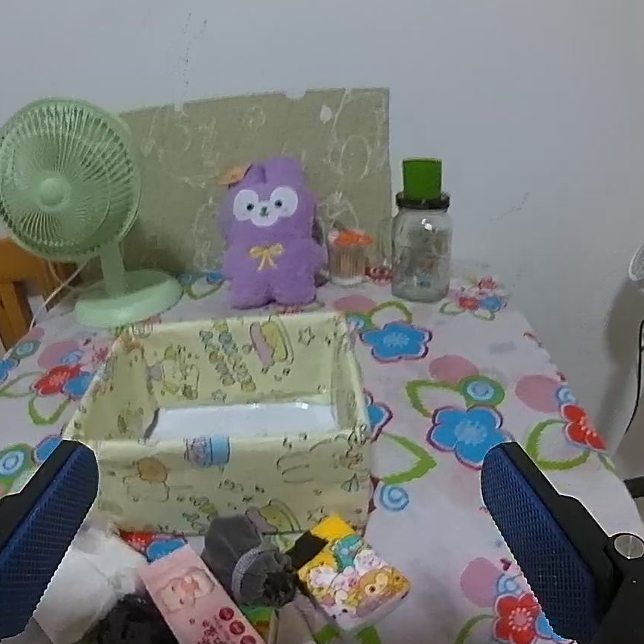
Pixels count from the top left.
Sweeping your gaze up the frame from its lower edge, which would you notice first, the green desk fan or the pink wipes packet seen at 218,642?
The pink wipes packet.
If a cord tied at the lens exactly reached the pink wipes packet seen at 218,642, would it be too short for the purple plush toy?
Yes.
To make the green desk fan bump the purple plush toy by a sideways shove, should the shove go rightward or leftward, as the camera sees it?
Rightward.
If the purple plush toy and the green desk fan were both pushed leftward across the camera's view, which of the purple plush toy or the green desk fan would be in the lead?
The green desk fan.
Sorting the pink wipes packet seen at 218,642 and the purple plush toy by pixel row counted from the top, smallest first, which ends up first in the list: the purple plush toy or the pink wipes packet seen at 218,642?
The purple plush toy.
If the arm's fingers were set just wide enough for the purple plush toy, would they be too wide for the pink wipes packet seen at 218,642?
Yes.
